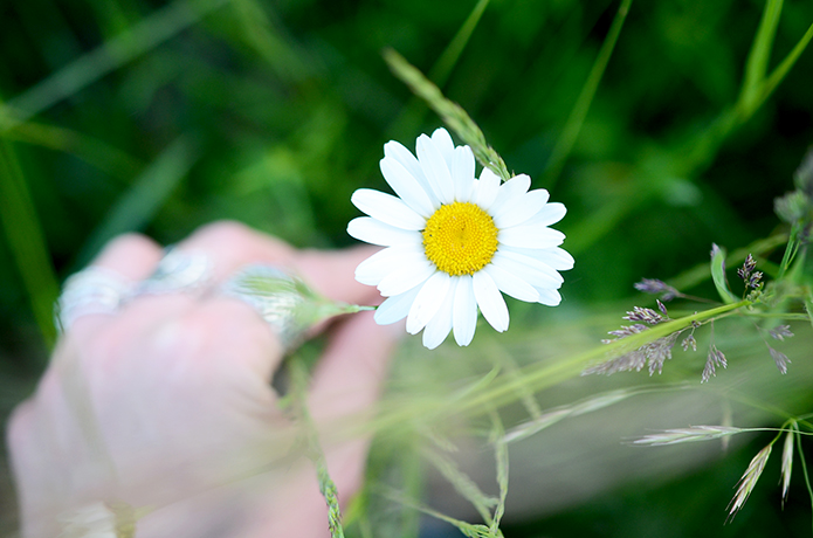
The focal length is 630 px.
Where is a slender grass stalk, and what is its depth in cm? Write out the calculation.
Location: (447, 112)
Endpoints: (386, 49), (510, 178)
Size in pixels = sqrt((510 - 386)^2 + (178 - 49)^2) = 179 px
True size ≈ 3.9 cm
Depth = focal length * true size / size in pixels = 630 * 3.9 / 179 = 13.7 cm
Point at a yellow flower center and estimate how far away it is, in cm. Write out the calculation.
Location: (460, 239)
Endpoints: (424, 245), (496, 232)
Size in pixels = sqrt((496 - 424)^2 + (245 - 232)^2) = 73 px
True size ≈ 1.6 cm
Depth = focal length * true size / size in pixels = 630 * 1.6 / 73 = 13.8 cm
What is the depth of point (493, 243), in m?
0.137
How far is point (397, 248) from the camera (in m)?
0.136
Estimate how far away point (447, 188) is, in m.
0.135
